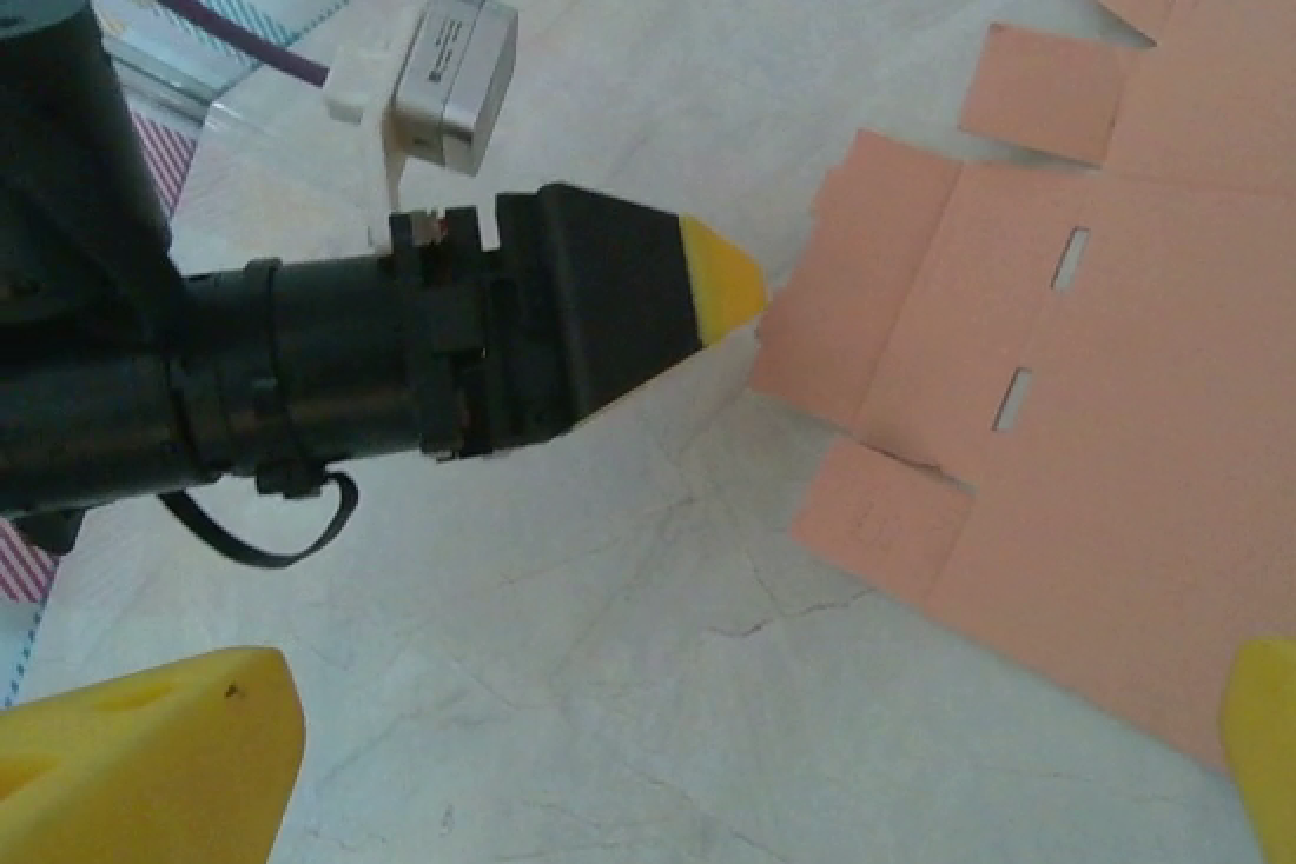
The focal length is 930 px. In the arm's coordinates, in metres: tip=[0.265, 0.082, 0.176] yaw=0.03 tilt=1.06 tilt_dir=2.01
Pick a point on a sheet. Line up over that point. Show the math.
Sheet: at (1250, 340)
Going straight down, the gripper lands at: (1172, 752)
Gap right in the picture: about 0.039 m
Gap up in the picture: about 0.094 m
Picture right, in the arm's axes = (cos(yaw), sin(yaw)) = (cos(0.03), sin(0.03)) = (1.000, 0.030)
Picture up, in the arm's axes = (-sin(yaw), cos(yaw)) = (-0.030, 1.000)
Move = gap right * picture right + gap up * picture up = 0.039 * (1.000, 0.030) + 0.094 * (-0.030, 1.000) = (0.036, 0.095) m
Target = tip + move = (0.265, 0.082) + (0.036, 0.095) = (0.301, 0.177) m
Distance to move = sqrt(0.036^2 + 0.095^2) = 0.102 m
Lined up already (within 0.02 m)? 0.102 >= 0.02, so no
